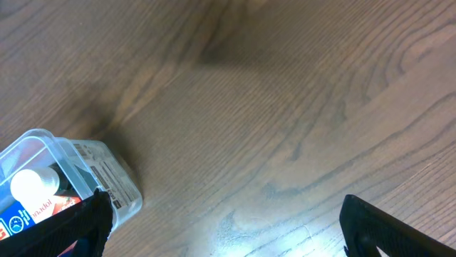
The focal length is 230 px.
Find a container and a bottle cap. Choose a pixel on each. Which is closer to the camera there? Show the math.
Container: at (86, 160), depth ≈ 24.6 cm
Bottle cap: at (35, 182), depth ≈ 19.9 cm
Comparison: 19.9 < 24.6
Answer: bottle cap
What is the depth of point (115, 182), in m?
0.271
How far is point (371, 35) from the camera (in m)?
0.276
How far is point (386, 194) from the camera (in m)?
0.269
